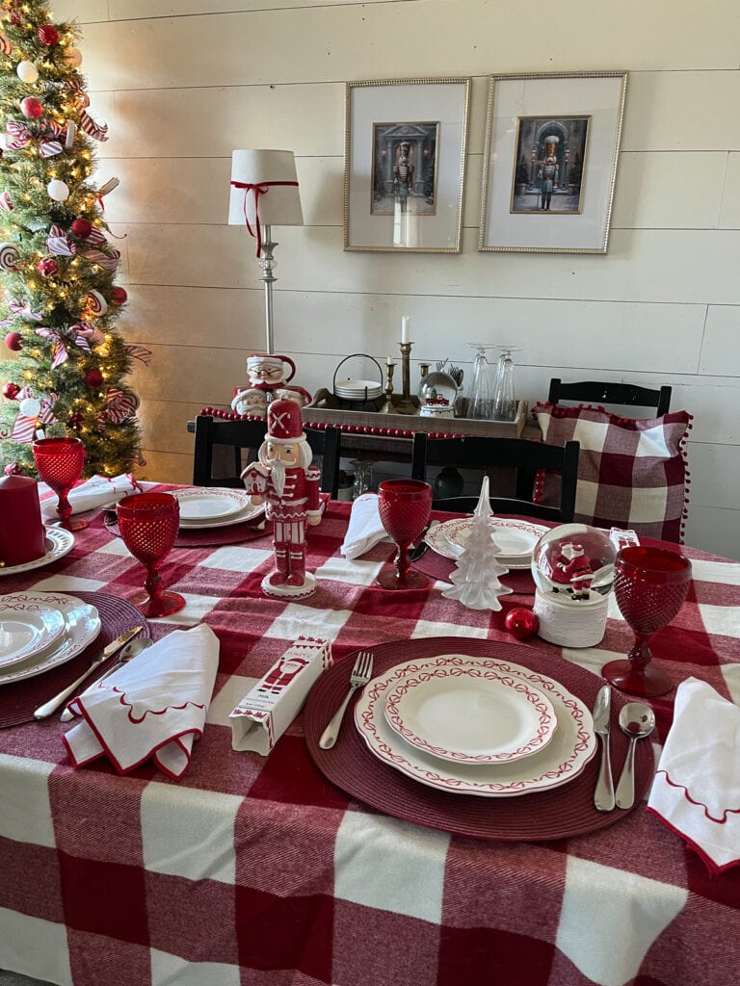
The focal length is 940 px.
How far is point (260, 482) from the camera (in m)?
1.356
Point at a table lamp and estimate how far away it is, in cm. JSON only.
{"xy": [264, 208], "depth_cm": 279.9}
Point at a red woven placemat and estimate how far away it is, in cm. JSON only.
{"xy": [469, 809], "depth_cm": 96.9}
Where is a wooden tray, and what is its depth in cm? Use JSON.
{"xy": [409, 422], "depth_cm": 277.6}
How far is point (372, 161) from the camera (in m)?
2.994
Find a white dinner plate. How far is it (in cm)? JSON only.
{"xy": [490, 774], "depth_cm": 99.7}
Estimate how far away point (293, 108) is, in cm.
302.8
